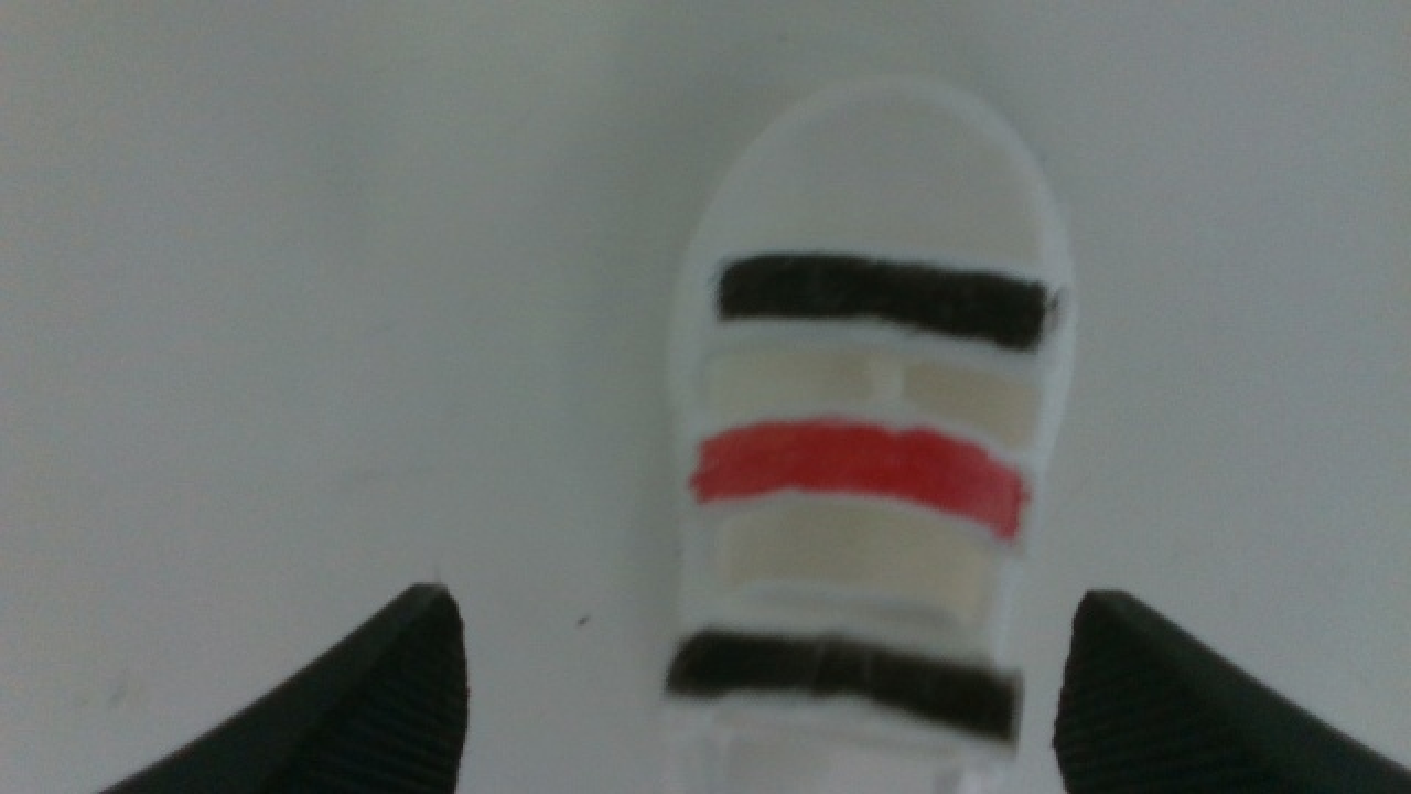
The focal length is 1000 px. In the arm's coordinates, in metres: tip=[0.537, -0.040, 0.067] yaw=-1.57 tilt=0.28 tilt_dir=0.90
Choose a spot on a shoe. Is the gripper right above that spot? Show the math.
Shoe: pixel (867, 462)
Spot straight below the gripper: (761, 661)
Gap right in the picture ≈ 0.011 m
Gap up in the picture ≈ 0.022 m
Picture right, in the arm's axes = (cos(yaw), sin(yaw)) = (cos(-1.57), sin(-1.57)) = (0.001, -1.000)
Picture up, in the arm's axes = (-sin(yaw), cos(yaw)) = (1.000, 0.001)
Move = gap right × picture right + gap up × picture up = 0.011 × (0.001, -1.000) + 0.022 × (1.000, 0.001) = (0.022, -0.011) m
New position = tip + move = (0.537, -0.040) + (0.022, -0.011) = (0.559, -0.051) m
Distance to move = √(0.022² + (-0.011)²) = 0.025 m
Lined up (within 0.02 m)? 0.025 ≥ 0.02, so no
